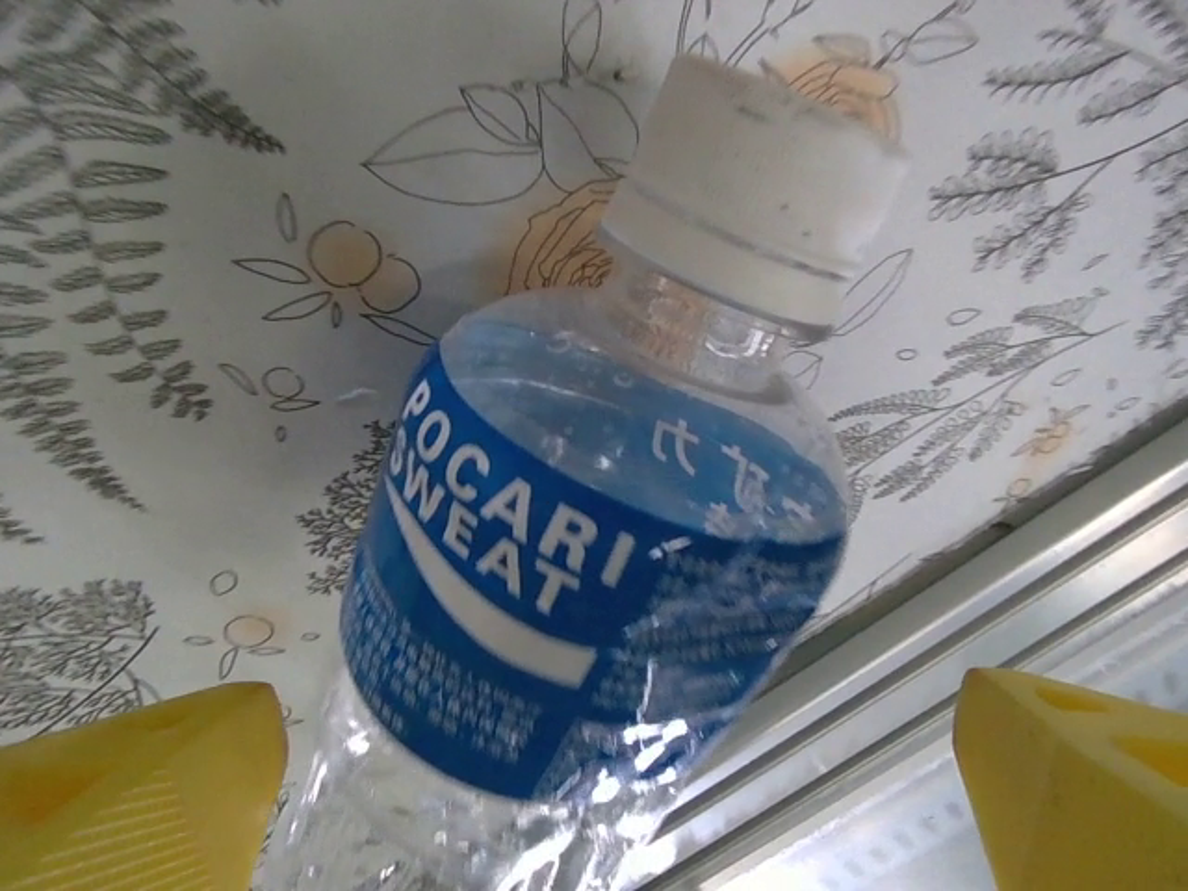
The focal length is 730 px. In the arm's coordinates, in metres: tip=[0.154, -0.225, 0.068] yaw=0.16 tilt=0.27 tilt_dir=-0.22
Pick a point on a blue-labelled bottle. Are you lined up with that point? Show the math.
Blue-labelled bottle: pixel (604, 537)
Going straight down, the gripper lands at: (614, 711)
Error right in the image: about -0.002 m
Error up in the image: about 0.031 m
Image right, in the arm's axes = (cos(yaw), sin(yaw)) = (cos(0.16), sin(0.16)) = (0.987, 0.159)
Image up, in the arm's axes = (-sin(yaw), cos(yaw)) = (-0.159, 0.987)
Move = error right * image right + error up * image up = -0.002 * (0.987, 0.159) + 0.031 * (-0.159, 0.987) = (-0.007, 0.030) m
New position = tip + move = (0.154, -0.225) + (-0.007, 0.030) = (0.147, -0.195) m
Length of the move = sqrt((-0.007)^2 + 0.030^2) = 0.031 m
Lined up (within 0.02 m)? 0.031 >= 0.02, so no
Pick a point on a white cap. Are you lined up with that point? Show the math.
White cap: pixel (756, 193)
Going straight down, the gripper lands at: (614, 711)
Error right in the image: about 0.019 m
Error up in the image: about 0.061 m
Image right, in the arm's axes = (cos(yaw), sin(yaw)) = (cos(0.16), sin(0.16)) = (0.987, 0.159)
Image up, in the arm's axes = (-sin(yaw), cos(yaw)) = (-0.159, 0.987)
Move = error right * image right + error up * image up = 0.019 * (0.987, 0.159) + 0.061 * (-0.159, 0.987) = (0.009, 0.063) m
New position = tip + move = (0.154, -0.225) + (0.009, 0.063) = (0.163, -0.162) m
Length of the move = sqrt(0.009^2 + 0.063^2) = 0.064 m
Lined up (within 0.02 m)? 0.064 >= 0.02, so no
